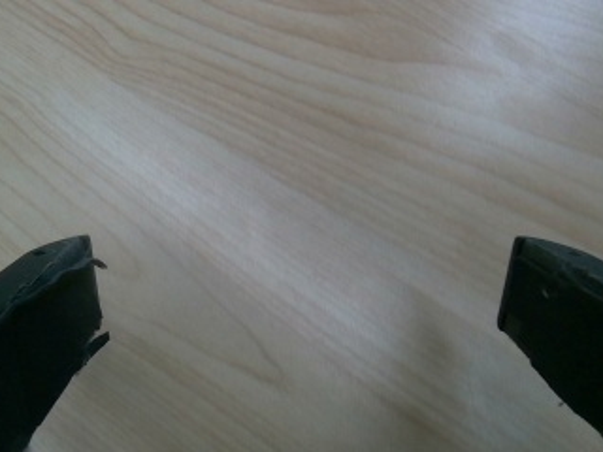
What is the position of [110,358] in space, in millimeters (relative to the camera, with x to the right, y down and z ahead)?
(-50, 35, 102)

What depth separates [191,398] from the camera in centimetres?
10.1

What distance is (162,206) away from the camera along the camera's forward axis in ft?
0.40

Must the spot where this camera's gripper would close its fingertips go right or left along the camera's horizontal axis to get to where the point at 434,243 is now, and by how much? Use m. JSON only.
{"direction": "right", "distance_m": 0.041}

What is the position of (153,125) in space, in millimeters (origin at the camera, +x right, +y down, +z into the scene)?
(-49, -33, 131)

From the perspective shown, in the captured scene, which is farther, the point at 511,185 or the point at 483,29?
the point at 483,29

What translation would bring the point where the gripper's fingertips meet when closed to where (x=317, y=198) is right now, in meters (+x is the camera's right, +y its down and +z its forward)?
(0.006, -0.017, 0.015)

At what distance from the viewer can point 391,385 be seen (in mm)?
109

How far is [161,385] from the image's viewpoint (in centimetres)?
10.1

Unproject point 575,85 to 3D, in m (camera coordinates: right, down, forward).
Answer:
(0.100, -0.052, 0.160)

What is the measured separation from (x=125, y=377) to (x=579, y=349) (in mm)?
98

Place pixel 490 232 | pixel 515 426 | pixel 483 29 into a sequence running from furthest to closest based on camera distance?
pixel 483 29, pixel 490 232, pixel 515 426

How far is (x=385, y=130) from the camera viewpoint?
0.463ft

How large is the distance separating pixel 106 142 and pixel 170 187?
0.090 ft

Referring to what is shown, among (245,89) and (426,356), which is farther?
(245,89)

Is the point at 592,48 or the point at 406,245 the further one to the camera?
the point at 592,48

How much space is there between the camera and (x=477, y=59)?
159 millimetres

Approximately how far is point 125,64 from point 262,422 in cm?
12.5

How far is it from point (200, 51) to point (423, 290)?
0.11 m

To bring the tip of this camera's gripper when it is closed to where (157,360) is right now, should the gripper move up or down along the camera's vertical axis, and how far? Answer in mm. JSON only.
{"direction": "down", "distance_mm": 27}

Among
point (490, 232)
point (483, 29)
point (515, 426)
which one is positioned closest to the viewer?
point (515, 426)

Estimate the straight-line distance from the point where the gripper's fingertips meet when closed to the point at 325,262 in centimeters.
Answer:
1.1

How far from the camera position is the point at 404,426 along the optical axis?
0.346 ft

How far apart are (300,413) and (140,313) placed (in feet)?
0.16

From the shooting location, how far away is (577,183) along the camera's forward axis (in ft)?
0.47

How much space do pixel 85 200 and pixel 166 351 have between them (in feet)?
0.17

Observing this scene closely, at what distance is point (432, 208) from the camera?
0.432ft
